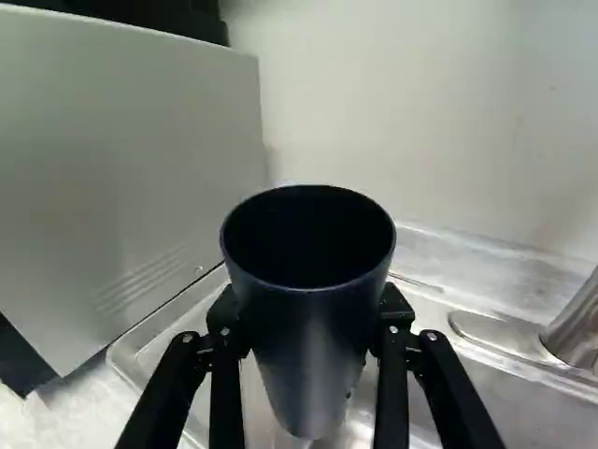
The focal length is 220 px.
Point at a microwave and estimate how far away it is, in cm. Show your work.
Pixel: (121, 187)
Edges: (134, 26), (134, 323)
Span in pixels = 323 - 26 = 297 px
Actual span ≈ 30.1 cm
Distance = focal length · actual span / span in pixels = 220 · 30.1 / 297 = 22.3 cm
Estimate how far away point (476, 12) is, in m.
0.25
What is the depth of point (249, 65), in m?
0.31
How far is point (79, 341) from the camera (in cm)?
21.6
